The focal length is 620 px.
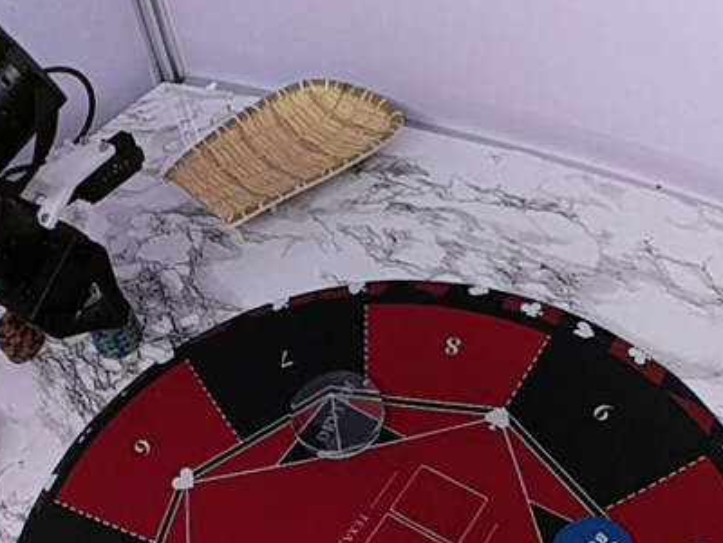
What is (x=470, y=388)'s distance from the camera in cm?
39.4

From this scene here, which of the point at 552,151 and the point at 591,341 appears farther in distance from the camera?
the point at 552,151

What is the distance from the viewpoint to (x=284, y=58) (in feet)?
2.323

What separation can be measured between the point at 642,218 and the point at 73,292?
44.1 centimetres

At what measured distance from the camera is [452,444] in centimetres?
36.7

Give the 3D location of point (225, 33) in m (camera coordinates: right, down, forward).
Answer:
(-0.174, -0.296, 0.733)

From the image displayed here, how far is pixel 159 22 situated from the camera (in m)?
0.777

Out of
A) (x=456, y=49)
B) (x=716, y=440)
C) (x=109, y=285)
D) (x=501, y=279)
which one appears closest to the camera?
(x=716, y=440)

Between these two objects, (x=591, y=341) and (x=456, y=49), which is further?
(x=456, y=49)

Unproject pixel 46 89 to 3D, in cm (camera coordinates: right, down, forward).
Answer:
(-17.0, -9.7, 29.7)

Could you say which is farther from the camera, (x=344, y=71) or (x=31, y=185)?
(x=344, y=71)

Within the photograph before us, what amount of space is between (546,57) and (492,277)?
0.706 feet

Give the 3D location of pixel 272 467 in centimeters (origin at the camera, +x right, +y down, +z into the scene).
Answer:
(-5.7, 12.1, 37.5)

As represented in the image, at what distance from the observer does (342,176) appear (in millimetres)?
582

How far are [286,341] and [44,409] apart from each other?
202 mm

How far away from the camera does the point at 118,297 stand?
1.381ft

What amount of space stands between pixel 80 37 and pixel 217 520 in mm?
626

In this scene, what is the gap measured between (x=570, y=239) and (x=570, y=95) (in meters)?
0.146

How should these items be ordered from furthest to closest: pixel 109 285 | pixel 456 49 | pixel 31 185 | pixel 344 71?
pixel 344 71 → pixel 456 49 → pixel 109 285 → pixel 31 185

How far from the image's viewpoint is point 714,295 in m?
0.418

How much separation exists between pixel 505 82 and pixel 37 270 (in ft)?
1.424

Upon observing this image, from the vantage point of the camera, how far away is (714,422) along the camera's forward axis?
1.128 feet

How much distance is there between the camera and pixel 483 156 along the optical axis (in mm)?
577
